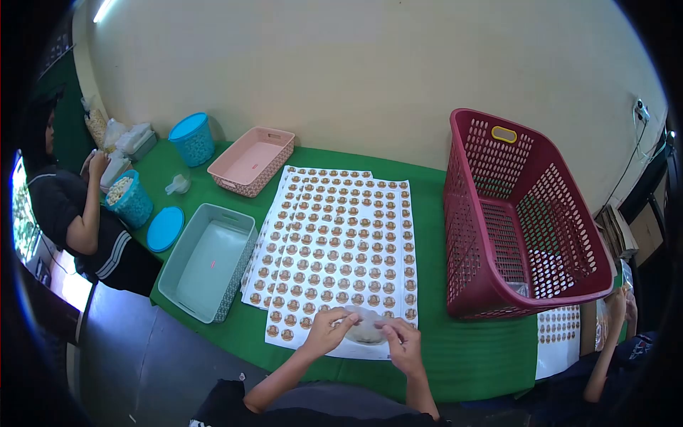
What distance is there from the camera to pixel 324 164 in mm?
812

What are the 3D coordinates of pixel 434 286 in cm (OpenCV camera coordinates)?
(23.2, 21.1, 51.7)

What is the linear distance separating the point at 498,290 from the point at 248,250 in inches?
22.54

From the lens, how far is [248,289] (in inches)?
19.89

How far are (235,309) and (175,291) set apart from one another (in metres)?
0.217

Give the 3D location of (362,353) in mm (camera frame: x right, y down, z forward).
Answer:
(35, 339, 422)

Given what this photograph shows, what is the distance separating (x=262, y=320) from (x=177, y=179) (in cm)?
66.5

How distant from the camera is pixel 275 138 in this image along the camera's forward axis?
87.0cm

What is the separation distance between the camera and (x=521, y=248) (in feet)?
1.852

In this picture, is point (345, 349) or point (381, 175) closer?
point (345, 349)

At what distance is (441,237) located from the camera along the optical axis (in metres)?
0.604

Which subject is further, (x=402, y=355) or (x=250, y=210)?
(x=250, y=210)

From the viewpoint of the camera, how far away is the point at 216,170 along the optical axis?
69.9 centimetres

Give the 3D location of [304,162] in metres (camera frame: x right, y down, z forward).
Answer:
(-0.162, -0.169, 0.815)

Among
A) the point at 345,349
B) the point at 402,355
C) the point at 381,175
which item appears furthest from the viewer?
the point at 381,175

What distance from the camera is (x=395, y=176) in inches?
30.21

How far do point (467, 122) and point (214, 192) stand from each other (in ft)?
3.026

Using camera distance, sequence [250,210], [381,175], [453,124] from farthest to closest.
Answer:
[381,175] > [250,210] > [453,124]

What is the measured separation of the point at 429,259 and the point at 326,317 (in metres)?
0.362

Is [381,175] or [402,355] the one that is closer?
[402,355]

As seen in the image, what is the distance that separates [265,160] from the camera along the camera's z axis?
82.2 centimetres

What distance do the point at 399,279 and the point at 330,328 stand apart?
0.926ft

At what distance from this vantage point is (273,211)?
2.175ft
